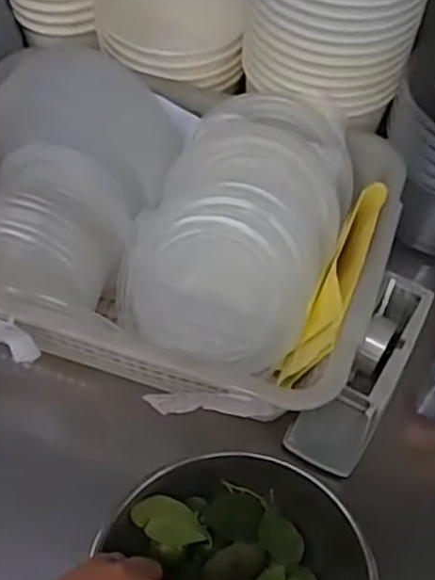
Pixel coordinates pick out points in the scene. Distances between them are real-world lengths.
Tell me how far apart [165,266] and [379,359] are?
0.580ft

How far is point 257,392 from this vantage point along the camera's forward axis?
16.98 inches

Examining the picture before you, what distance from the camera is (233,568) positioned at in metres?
0.418

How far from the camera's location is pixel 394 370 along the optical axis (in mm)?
483

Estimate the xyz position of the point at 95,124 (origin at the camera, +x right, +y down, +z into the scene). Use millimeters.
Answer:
(-89, -114, 529)

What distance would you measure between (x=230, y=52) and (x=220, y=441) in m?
0.332

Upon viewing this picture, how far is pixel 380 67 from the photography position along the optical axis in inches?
22.65

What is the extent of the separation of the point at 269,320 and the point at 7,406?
0.221m

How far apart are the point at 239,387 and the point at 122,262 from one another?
0.517 feet

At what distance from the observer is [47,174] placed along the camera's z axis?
0.533 m

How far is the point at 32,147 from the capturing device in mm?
544

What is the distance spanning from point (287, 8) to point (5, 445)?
0.398m

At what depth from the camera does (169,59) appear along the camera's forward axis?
0.622 m

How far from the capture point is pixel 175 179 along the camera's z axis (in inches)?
22.17

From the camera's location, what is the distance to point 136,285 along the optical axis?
1.758ft

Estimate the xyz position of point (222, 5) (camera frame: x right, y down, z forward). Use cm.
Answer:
(0.5, -26.3, 72.0)

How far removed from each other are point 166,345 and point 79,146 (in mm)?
159

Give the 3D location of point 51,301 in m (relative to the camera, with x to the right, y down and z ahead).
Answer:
(-0.114, 0.012, 0.472)
